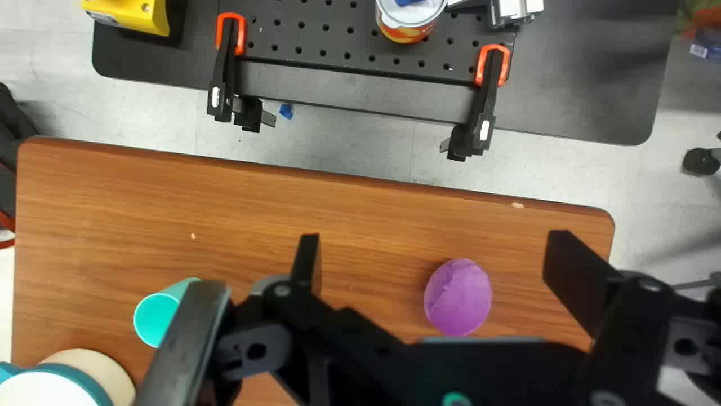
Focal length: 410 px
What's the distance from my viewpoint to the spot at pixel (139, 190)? 0.419 m
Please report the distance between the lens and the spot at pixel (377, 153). 1.178 m
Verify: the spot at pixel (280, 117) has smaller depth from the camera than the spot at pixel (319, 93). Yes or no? no
